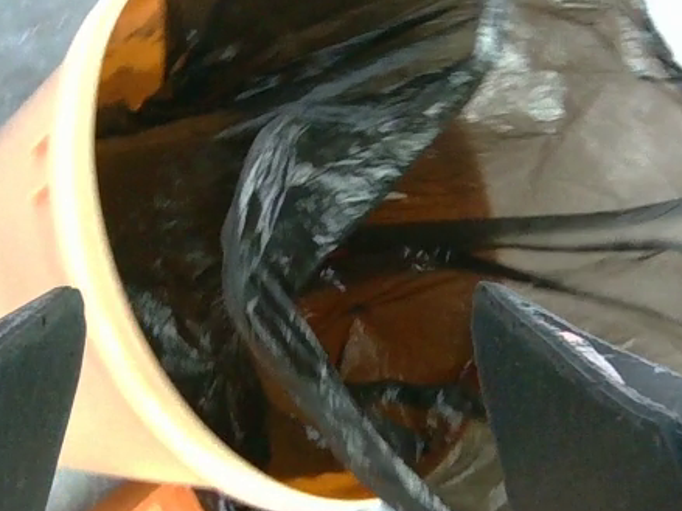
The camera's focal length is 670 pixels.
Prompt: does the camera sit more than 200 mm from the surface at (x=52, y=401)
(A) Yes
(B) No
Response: (B) No

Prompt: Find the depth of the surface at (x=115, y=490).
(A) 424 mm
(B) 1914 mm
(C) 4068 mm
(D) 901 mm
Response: (A) 424 mm

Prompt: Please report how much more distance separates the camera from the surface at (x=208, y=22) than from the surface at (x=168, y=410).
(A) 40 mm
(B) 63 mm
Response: (B) 63 mm

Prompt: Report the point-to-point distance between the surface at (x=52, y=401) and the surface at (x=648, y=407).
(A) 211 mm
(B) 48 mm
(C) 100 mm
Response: (C) 100 mm

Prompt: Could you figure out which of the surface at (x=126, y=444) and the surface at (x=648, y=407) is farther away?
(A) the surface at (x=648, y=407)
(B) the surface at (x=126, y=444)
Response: (B) the surface at (x=126, y=444)

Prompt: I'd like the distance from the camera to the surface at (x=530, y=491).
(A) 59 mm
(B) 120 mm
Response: (B) 120 mm

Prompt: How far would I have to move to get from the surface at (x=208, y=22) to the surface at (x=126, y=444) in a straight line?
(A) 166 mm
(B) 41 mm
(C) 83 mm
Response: (A) 166 mm

